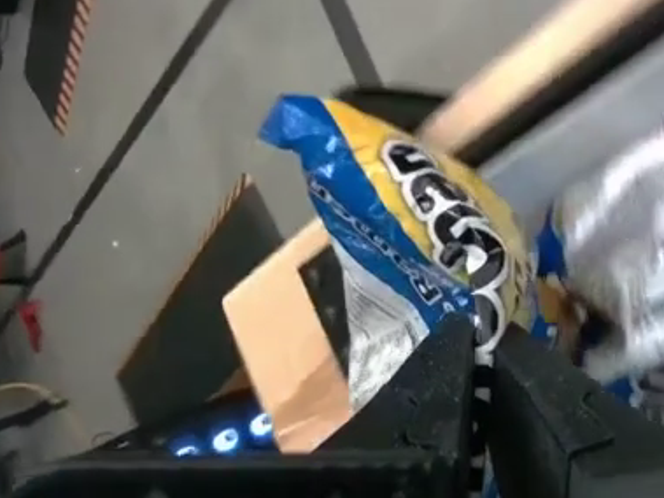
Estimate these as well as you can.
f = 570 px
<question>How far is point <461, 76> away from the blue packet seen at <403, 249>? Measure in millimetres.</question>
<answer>1131 millimetres</answer>
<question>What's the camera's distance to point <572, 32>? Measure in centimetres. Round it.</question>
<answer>18 centimetres</answer>
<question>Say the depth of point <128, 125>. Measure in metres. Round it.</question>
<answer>2.35 metres</answer>
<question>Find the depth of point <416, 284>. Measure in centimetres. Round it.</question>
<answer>11 centimetres</answer>
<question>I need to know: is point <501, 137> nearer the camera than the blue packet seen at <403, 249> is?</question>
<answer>No</answer>
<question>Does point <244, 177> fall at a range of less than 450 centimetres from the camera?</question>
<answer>Yes</answer>
